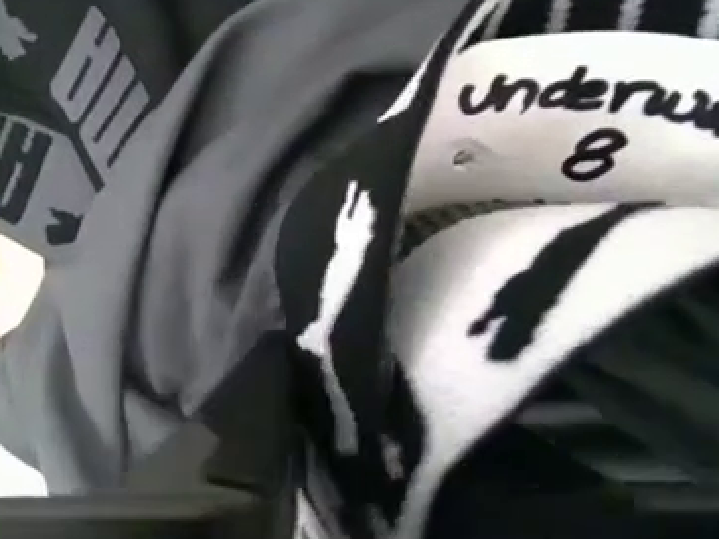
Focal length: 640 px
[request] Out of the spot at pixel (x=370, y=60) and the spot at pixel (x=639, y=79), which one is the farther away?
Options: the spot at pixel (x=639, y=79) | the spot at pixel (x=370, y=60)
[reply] the spot at pixel (x=370, y=60)
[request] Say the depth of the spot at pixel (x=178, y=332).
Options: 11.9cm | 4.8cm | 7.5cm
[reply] 11.9cm
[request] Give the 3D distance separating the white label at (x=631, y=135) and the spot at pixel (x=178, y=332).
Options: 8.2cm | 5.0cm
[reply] 8.2cm
